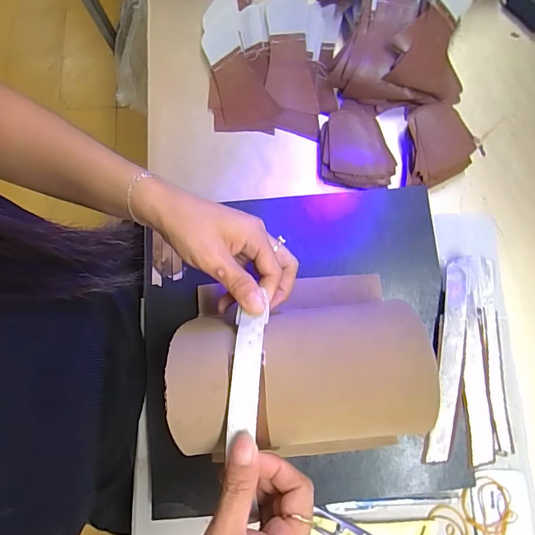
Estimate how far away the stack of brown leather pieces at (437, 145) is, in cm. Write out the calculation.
Opposite edges: (438, 102), (438, 184)
True size ≈ 9.2 cm
Size in pixels = 184 − 102 = 82 px
Focal length ≈ 380 px
Distance from the camera = focal length × true size ÷ size in pixels = 380 × 9.2 ÷ 82 = 42.6 cm
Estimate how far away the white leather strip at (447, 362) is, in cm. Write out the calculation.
Opposite edges: (461, 266), (436, 463)
True size ≈ 19.3 cm
Size in pixels = √((461 − 436)² + (463 − 266)²) = 199 px
Distance from the camera = focal length × true size ÷ size in pixels = 380 × 19.3 ÷ 199 = 36.9 cm
